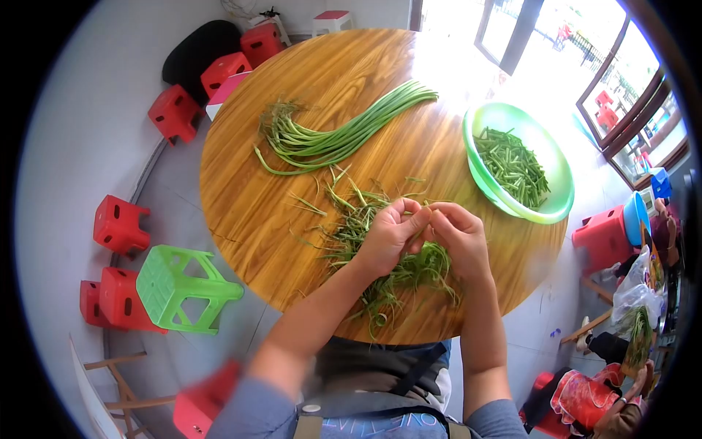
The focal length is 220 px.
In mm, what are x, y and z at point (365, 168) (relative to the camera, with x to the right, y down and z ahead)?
(16, -115, 433)

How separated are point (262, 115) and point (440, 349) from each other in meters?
0.747

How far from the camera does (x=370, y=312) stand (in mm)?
347

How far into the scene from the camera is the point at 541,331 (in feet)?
2.993

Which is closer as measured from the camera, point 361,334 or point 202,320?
point 361,334

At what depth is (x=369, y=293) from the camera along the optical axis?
0.354 m

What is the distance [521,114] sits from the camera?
0.384 m

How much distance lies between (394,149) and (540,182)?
1.177 feet

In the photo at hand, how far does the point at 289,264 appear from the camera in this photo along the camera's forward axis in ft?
1.280

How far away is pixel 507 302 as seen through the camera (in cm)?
33.9

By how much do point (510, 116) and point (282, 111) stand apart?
561 millimetres

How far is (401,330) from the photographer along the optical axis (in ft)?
1.112

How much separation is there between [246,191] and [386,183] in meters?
0.294

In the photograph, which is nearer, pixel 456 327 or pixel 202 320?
pixel 456 327

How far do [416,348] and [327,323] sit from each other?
301 mm

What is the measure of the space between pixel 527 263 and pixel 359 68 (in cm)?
66.5

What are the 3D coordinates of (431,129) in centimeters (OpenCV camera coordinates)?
(16.9, -22.0, 45.9)

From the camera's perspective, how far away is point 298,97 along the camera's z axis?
1.676 feet

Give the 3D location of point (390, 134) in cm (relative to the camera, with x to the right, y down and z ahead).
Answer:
(7.3, -20.0, 45.6)

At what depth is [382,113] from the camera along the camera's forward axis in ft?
1.478
